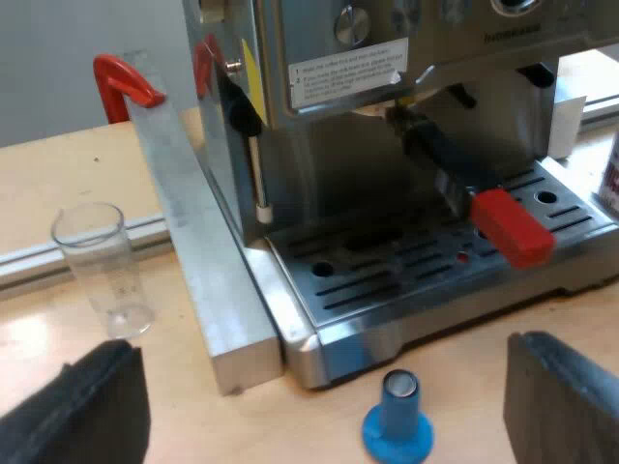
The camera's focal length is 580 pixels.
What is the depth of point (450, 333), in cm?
49.5
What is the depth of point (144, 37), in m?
0.883
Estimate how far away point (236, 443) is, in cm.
43.0
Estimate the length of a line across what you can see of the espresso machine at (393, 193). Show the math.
Actual span ~ 34.4 cm
Edges: (215, 193), (583, 193)
Span in the image = 583 - 215 = 368 px
